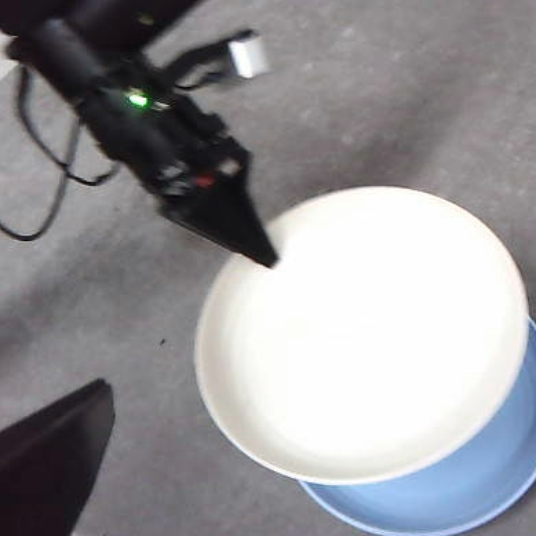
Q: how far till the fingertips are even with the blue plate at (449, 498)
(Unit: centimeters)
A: 21.6
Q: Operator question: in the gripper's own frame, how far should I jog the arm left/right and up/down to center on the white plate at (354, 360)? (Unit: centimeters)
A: 0.8 to the right, 12.7 down
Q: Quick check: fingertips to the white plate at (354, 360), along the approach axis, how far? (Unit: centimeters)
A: 22.2
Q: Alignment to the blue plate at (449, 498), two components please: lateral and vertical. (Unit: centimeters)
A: 7.1 to the right, 22.7 down
